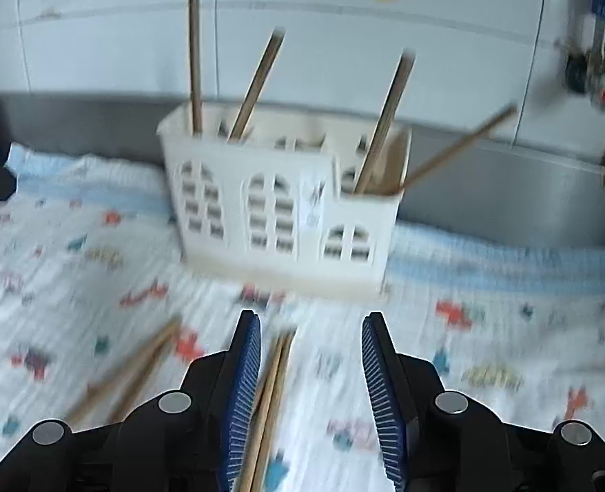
d(point (457, 406), point (131, 351)) (centimetres): 29.6
point (457, 406) z-depth (centimetres): 7.8
point (529, 130) observed depth (centimetres): 38.6
